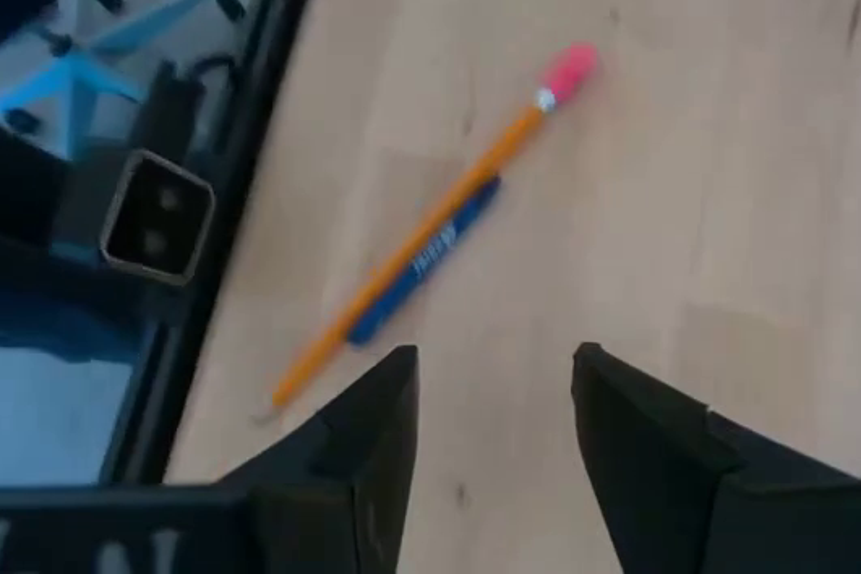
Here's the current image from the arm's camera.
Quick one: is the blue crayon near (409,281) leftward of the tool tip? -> Yes.
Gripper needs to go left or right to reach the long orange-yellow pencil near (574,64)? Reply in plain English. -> To grasp the long orange-yellow pencil near (574,64), the jaws have to slide right.
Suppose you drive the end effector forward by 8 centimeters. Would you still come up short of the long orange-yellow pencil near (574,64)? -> Yes.
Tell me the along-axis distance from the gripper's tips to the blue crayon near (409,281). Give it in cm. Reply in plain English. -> Ignoring sideways offset, the blue crayon near (409,281) is ahead of the fingertips along the gripper's pointing direction by 10.2 centimeters.
